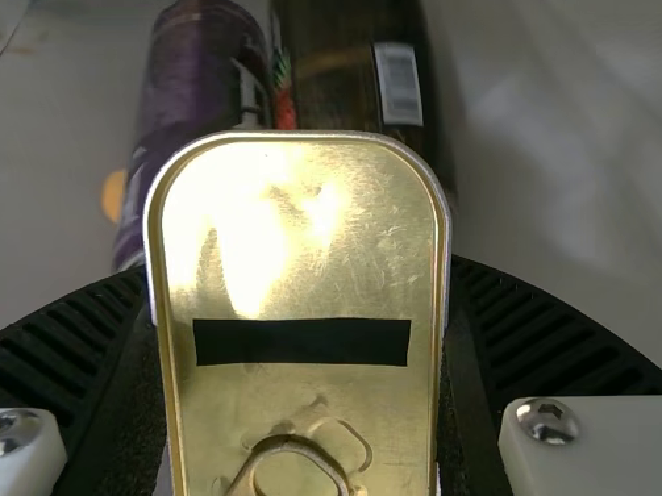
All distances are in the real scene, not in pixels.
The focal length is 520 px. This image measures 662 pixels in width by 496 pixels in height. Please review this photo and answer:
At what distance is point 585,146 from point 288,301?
181 mm

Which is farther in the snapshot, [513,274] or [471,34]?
[471,34]

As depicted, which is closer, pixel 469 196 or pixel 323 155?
pixel 323 155

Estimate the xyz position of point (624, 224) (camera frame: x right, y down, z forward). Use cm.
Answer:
(11.8, -1.0, 20.3)

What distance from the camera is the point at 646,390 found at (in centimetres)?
7.3

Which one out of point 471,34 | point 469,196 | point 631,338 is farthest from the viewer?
point 471,34

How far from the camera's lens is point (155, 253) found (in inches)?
3.74

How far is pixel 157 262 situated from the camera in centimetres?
9.5

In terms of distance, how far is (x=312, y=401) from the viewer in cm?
9.8

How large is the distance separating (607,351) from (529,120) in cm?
17.5

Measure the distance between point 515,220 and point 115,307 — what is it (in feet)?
0.547

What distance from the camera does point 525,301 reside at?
9.4 cm

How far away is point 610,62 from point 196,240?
0.748 ft

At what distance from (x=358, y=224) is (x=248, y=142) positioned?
0.080 feet

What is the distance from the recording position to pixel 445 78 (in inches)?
9.93

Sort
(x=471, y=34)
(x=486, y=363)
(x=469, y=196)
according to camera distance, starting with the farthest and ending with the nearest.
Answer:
(x=471, y=34) > (x=469, y=196) > (x=486, y=363)

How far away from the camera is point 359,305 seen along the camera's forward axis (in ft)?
0.312

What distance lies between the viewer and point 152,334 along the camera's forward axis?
9.5 centimetres

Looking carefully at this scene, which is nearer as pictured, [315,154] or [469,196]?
[315,154]

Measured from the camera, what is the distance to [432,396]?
0.096m

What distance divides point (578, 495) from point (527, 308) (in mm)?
42

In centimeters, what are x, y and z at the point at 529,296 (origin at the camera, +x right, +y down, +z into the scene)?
(3.7, 0.9, 9.6)

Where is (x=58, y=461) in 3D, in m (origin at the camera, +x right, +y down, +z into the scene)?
(-0.034, 0.027, 0.066)
